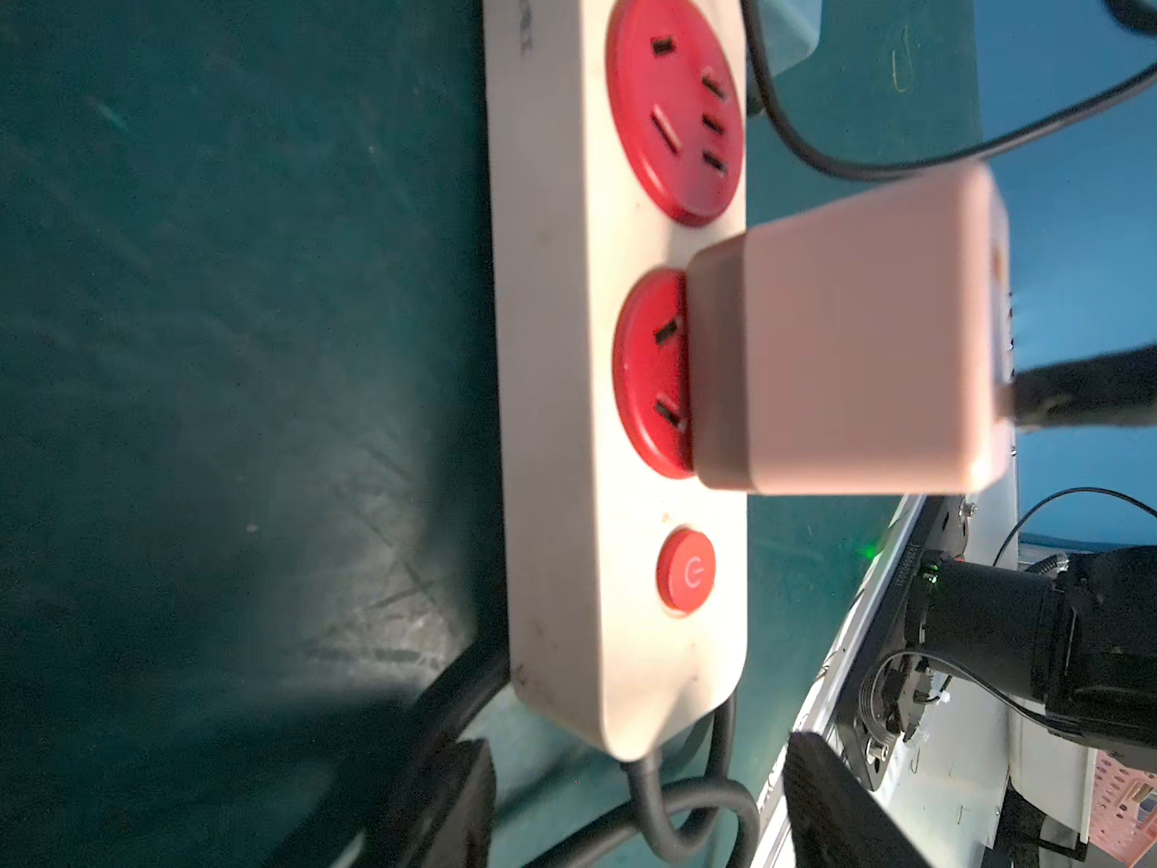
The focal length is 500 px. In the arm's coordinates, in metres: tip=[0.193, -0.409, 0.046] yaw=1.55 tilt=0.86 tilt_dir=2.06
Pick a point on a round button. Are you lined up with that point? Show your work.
Round button: at (685, 571)
Where the gripper would land, going straight down: (642, 734)
Error right in the image ≈ 0.006 m
Error up in the image ≈ 0.029 m
Image right, in the arm's axes = (cos(yaw), sin(yaw)) = (cos(1.55), sin(1.55)) = (0.021, 1.000)
Image up, in the arm's axes = (-sin(yaw), cos(yaw)) = (-1.000, 0.021)
Move = error right × image right + error up × image up = 0.006 × (0.021, 1.000) + 0.029 × (-1.000, 0.021) = (-0.029, 0.007) m
Target = tip + move = (0.193, -0.409) + (-0.029, 0.007) = (0.164, -0.402) m
Length of the move = √((-0.029)² + 0.007²) = 0.030 m
Lined up (within 0.02 m)? 0.030 ≥ 0.02, so no
